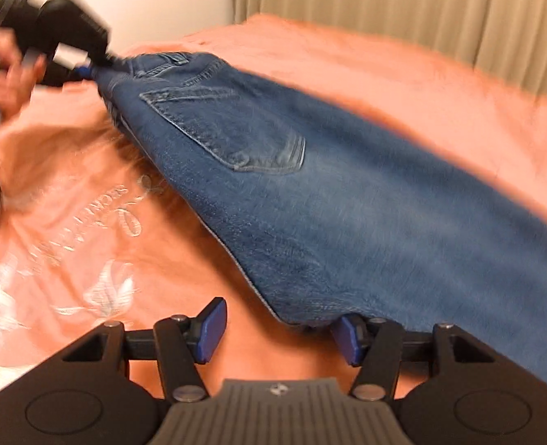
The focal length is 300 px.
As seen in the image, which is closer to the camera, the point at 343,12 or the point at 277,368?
the point at 277,368

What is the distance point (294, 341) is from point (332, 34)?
33.08 inches

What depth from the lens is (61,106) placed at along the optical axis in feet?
0.995

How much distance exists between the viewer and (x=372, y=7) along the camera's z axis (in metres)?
1.093

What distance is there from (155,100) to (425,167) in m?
0.218

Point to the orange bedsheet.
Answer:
[427, 91]

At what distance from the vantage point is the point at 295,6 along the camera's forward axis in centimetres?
121.4

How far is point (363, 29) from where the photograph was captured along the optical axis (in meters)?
1.186

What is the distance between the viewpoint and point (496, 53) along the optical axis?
0.964m

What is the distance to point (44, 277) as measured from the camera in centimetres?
14.9

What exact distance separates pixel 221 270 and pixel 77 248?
0.101 metres

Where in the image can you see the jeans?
[345, 210]

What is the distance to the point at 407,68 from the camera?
0.523 meters

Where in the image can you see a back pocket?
(226, 136)

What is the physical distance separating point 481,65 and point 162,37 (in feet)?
4.753

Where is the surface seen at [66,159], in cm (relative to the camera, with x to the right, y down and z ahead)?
(-19.3, -6.0, 23.2)

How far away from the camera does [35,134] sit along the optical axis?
0.244m

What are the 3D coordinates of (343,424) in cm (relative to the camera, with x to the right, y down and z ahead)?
(1.2, 3.7, 4.6)

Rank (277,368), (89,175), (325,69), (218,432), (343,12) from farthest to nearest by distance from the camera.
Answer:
(343,12) → (325,69) → (89,175) → (277,368) → (218,432)
